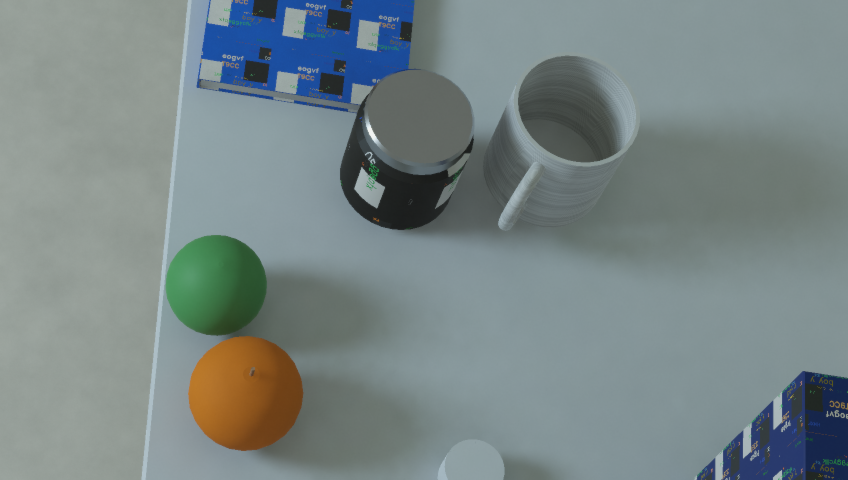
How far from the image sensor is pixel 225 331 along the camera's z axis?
4.032ft

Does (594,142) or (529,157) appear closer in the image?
(529,157)

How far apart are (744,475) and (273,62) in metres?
0.446

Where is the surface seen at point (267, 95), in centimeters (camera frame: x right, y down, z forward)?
(-11.2, -10.4, 134.6)

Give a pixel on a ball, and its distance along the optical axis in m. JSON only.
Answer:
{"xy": [216, 285], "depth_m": 1.208}

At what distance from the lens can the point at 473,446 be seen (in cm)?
123.7

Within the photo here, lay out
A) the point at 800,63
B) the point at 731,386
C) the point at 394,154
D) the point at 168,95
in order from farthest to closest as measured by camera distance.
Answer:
the point at 168,95 > the point at 800,63 > the point at 731,386 > the point at 394,154

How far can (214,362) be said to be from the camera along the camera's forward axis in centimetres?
118.9

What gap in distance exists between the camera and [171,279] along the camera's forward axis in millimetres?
1222

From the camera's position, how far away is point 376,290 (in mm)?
1298

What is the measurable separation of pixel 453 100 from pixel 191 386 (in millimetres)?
260

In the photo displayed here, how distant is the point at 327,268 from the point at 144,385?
0.767 meters

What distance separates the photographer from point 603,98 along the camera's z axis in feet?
4.348

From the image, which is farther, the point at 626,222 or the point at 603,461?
the point at 626,222

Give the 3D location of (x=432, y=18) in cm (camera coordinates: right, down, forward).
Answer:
(0.6, -16.6, 140.2)

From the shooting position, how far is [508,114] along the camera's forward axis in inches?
50.57

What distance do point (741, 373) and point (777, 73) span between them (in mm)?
255

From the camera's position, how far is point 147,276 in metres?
2.070
